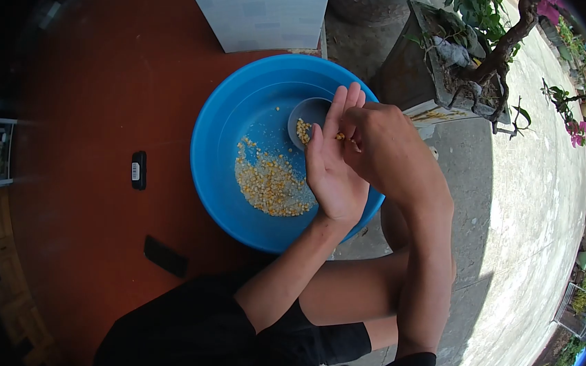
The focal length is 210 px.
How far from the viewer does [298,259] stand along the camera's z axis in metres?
0.274

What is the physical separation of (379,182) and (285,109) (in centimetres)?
36.6

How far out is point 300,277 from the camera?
283 millimetres

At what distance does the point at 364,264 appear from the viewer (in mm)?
307

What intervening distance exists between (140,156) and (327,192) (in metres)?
0.546

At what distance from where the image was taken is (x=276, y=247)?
1.192ft

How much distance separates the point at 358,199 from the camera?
0.265 metres

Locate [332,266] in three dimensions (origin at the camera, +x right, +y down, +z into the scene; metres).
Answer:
(0.063, 0.133, 0.316)

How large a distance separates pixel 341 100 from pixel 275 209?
306 millimetres

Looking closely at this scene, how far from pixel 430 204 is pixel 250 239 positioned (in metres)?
0.299

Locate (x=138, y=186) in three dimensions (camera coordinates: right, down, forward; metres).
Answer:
(-0.444, 0.004, 0.491)

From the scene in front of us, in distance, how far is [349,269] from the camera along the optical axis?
1.003 ft

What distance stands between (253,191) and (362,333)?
1.441ft

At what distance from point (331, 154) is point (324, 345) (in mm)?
437

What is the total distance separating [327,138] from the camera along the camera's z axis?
264 mm

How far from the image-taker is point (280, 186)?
1.630 ft

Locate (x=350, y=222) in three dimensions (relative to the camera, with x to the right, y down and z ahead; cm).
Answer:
(7.3, 5.0, 26.1)

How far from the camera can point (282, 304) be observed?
291 millimetres
